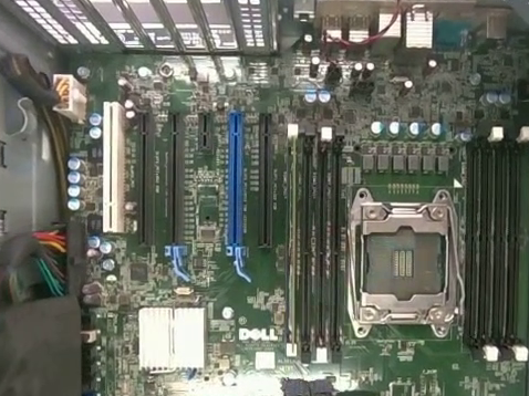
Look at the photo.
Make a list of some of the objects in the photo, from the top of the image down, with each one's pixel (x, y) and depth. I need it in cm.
- white PCI slot: [113, 112], 28.7 cm
- black PCIe slot: [205, 120], 29.5 cm
- black PCIe slot: [175, 127], 29.5 cm
- black PCIe slot: [146, 138], 29.4 cm
- black PCIe slot: [323, 147], 29.8 cm
- black PCIe slot: [266, 172], 30.3 cm
- black PCIe slot: [514, 181], 30.5 cm
- black PCIe slot: [304, 218], 30.4 cm
- blue PCIe slot: [235, 248], 29.4 cm
- colored wire bundle: [50, 266], 26.7 cm
- silver CPU socket: [403, 266], 30.5 cm
- black PCIe slot: [334, 285], 30.5 cm

